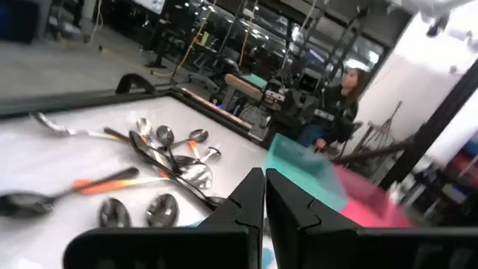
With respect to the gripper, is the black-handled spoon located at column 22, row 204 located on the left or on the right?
Left.
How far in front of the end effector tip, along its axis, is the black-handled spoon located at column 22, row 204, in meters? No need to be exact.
0.09 meters.
